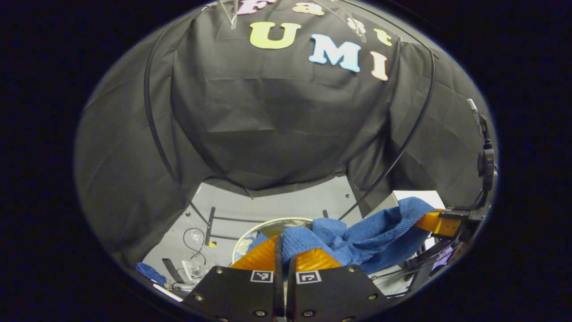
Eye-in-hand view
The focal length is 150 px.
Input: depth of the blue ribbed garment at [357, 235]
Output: roughly 0.213 m
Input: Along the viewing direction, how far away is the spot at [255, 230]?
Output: roughly 0.411 m
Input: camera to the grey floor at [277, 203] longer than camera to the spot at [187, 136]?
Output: yes
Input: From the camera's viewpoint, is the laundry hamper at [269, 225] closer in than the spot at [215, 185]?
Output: yes
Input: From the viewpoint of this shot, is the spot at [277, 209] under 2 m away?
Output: yes
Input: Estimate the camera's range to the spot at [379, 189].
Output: roughly 1.082 m
